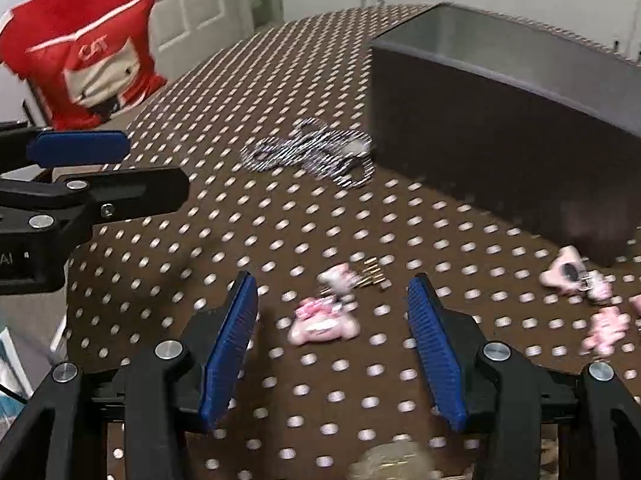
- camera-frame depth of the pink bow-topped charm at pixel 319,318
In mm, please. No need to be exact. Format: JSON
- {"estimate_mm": 124}
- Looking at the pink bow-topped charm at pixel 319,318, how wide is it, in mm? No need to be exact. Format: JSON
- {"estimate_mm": 21}
